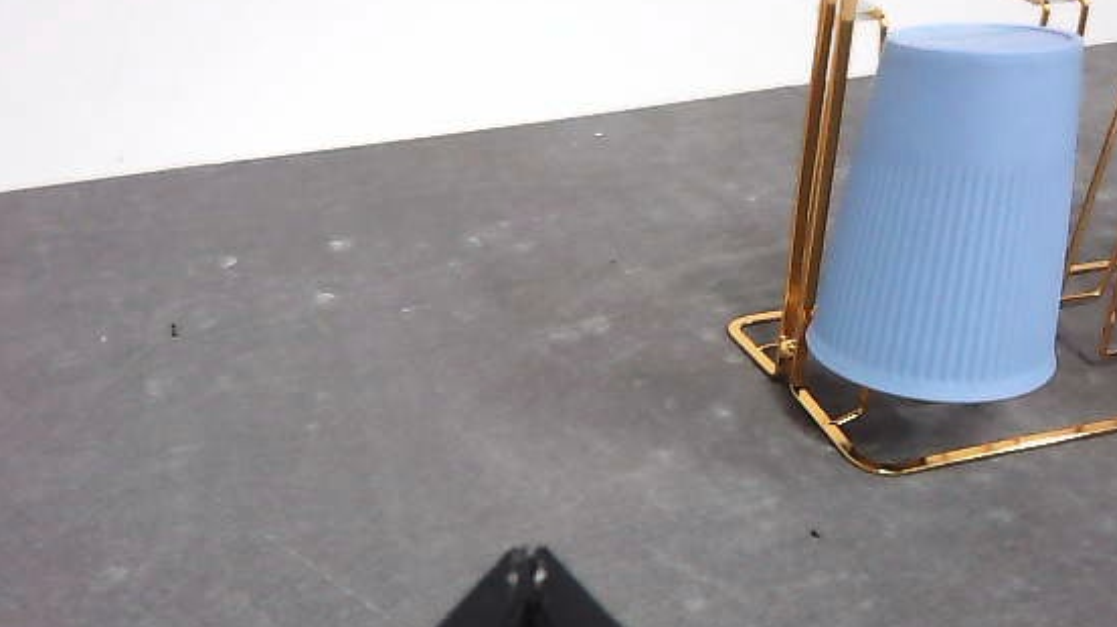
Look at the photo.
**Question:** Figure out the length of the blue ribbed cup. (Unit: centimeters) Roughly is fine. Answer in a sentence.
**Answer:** The span of the blue ribbed cup along its longest direction is 11 cm.

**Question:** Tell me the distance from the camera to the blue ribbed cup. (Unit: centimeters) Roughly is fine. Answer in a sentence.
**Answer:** Looking through the camera, the blue ribbed cup is about 29 cm away.

